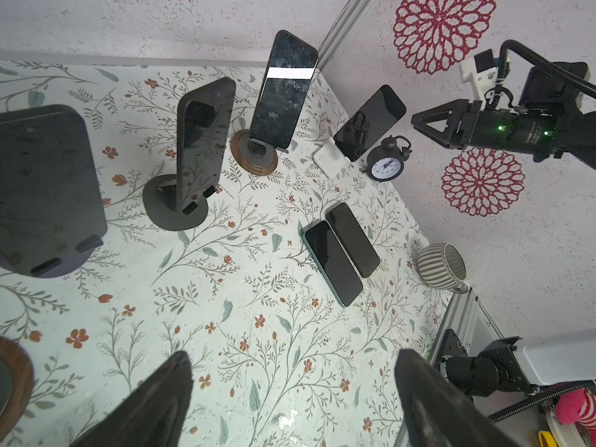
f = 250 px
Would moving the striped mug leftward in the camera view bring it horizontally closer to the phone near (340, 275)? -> yes
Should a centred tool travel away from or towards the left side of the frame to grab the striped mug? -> away from
